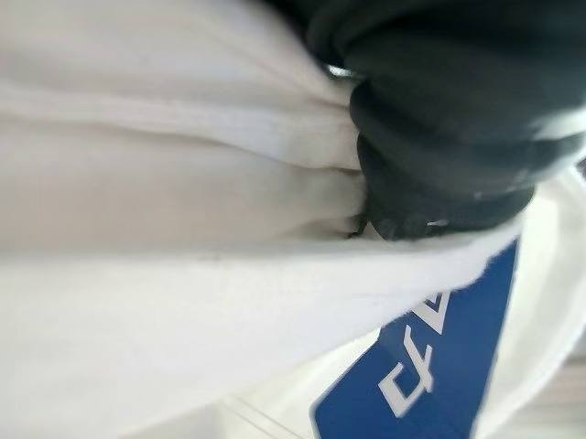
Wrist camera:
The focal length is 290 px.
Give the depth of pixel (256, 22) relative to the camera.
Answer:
Depth: 76 mm.
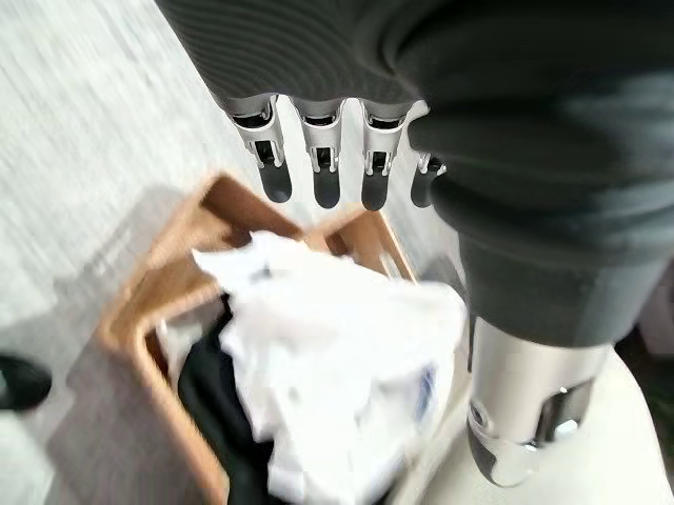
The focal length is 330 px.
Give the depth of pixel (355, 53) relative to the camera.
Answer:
Depth: 65 mm.
